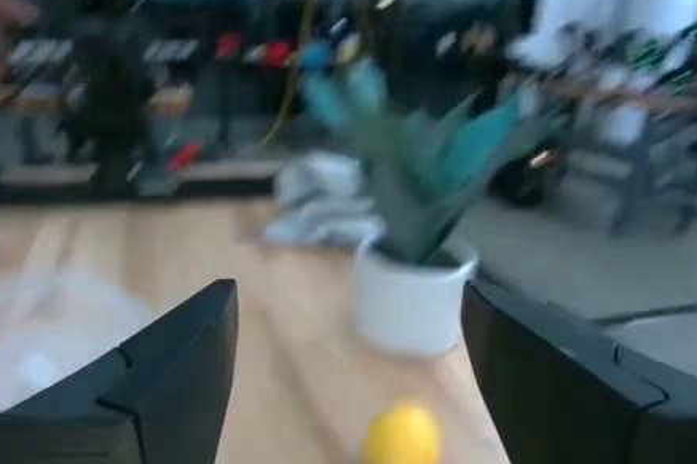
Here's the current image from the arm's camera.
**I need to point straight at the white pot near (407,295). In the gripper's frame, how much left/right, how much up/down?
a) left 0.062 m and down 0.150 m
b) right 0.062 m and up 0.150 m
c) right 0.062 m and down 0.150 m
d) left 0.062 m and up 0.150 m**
c

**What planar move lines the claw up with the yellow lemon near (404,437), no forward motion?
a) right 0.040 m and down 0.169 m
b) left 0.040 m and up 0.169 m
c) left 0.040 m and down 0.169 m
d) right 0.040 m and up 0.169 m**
a

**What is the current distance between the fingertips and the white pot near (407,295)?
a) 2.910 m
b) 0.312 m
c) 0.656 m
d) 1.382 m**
b

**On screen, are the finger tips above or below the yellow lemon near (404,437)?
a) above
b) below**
a

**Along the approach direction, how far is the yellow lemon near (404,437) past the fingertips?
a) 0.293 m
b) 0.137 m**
b

